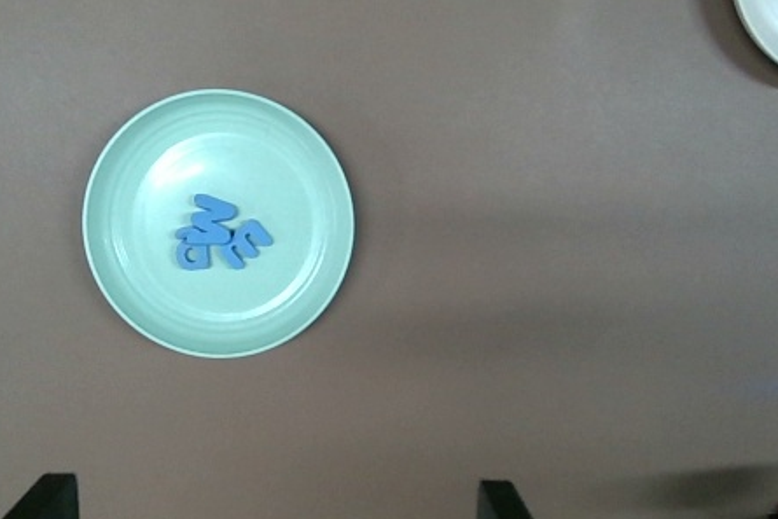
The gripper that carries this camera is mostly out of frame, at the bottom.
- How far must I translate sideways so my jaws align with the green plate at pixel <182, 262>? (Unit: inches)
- 3.8 inches left
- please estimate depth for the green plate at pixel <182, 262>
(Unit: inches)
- 20.4 inches
